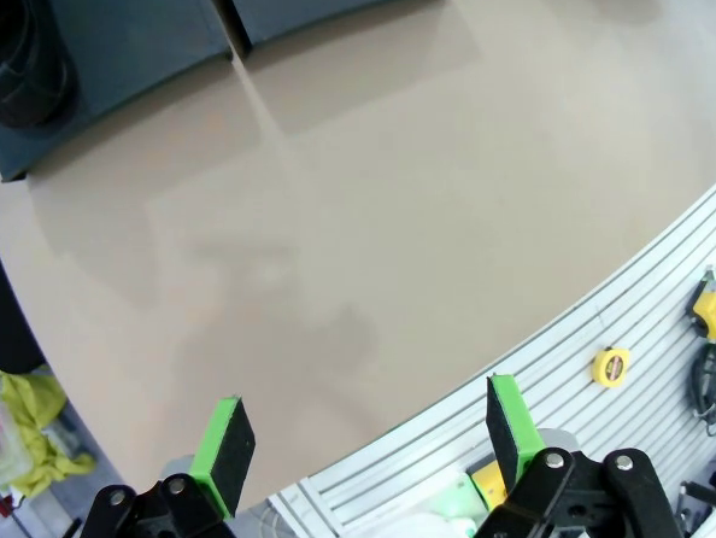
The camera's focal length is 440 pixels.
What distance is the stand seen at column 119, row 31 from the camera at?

around 0.264 m

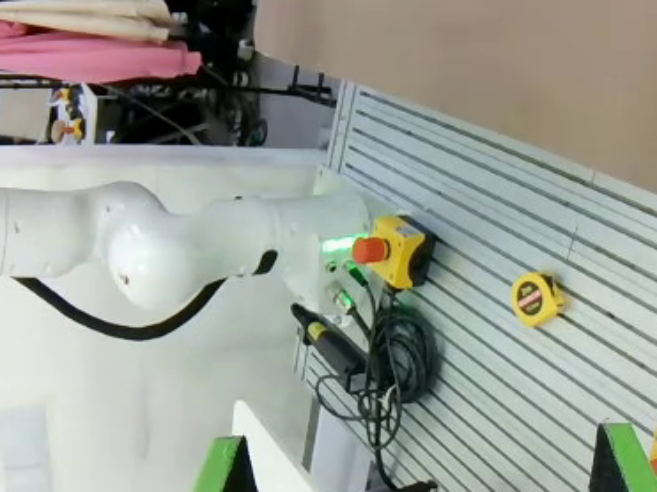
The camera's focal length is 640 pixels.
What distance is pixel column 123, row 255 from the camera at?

around 0.786 m

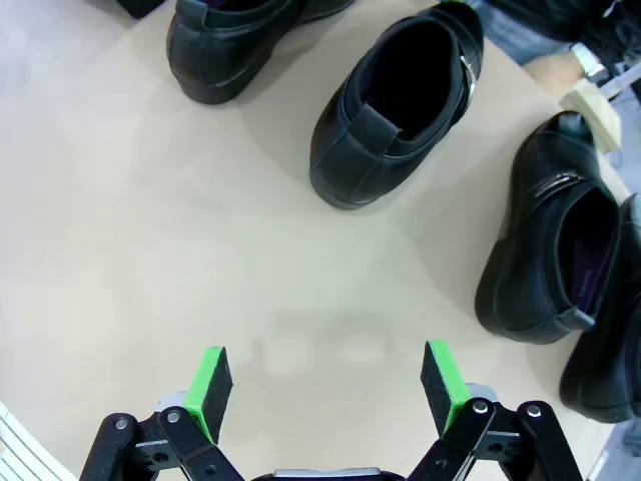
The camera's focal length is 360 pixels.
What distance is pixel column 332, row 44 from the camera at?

around 0.300 m

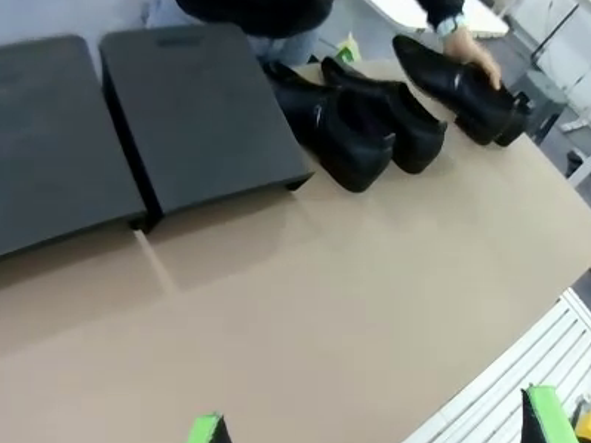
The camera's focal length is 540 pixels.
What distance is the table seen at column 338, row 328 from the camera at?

around 0.631 m

